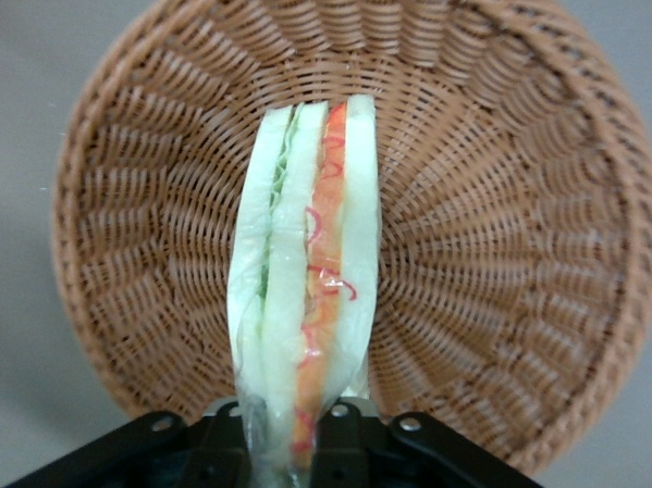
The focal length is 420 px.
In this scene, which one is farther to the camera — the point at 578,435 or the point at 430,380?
the point at 430,380

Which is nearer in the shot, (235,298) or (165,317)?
(235,298)

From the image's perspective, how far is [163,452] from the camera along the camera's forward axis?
0.345 feet

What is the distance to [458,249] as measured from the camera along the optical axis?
0.764ft

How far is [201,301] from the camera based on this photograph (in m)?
0.262

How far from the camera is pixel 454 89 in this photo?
0.216 meters

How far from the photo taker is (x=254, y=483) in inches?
4.42

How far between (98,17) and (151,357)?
7.77 inches

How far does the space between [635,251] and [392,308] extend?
12.2 cm

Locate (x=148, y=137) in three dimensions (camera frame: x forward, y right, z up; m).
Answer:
(0.223, -0.093, 0.056)

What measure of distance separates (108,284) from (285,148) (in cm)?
14.3

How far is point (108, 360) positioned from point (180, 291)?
5.4cm

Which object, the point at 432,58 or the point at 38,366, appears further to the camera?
the point at 38,366

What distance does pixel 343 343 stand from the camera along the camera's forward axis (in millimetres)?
128

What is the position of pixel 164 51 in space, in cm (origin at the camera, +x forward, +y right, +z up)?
(19.3, -7.4, 8.8)

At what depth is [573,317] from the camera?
0.212 metres

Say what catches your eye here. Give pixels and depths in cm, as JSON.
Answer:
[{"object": "reddish-brown wicker basket", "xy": [505, 226], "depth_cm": 22.7}, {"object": "sandwich", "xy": [304, 292], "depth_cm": 13.3}]

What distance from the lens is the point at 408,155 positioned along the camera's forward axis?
22.5 cm
